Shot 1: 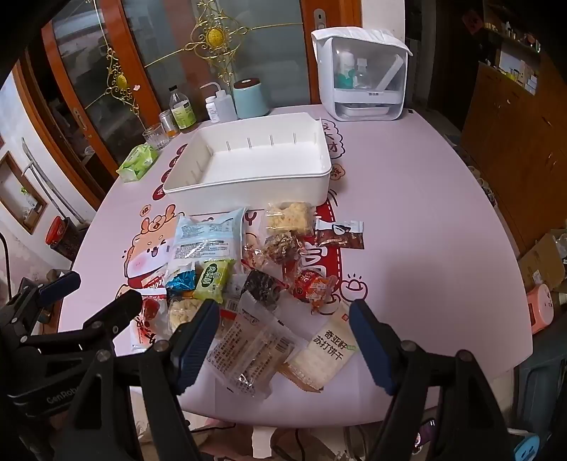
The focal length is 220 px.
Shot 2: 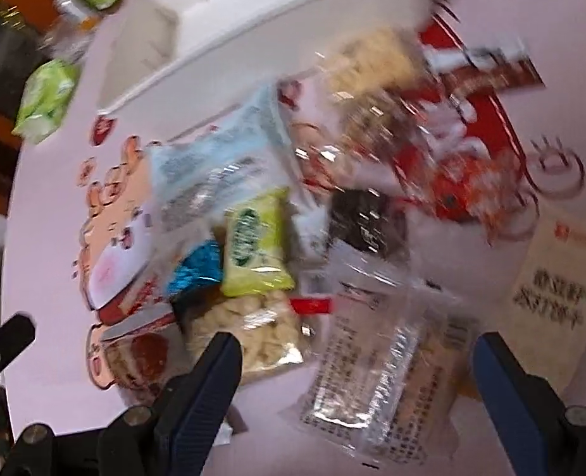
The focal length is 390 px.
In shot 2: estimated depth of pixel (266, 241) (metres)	0.24
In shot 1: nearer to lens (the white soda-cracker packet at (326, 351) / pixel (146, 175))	white soda-cracker packet at (326, 351)
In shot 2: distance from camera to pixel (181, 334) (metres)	0.27
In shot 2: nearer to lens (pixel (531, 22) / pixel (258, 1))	pixel (531, 22)
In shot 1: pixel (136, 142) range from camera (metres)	0.79
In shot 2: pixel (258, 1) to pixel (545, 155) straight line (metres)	0.35
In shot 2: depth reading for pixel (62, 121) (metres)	0.54
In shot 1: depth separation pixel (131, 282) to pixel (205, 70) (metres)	0.20
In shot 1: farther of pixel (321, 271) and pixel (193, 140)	pixel (193, 140)
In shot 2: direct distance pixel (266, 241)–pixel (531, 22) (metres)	0.28
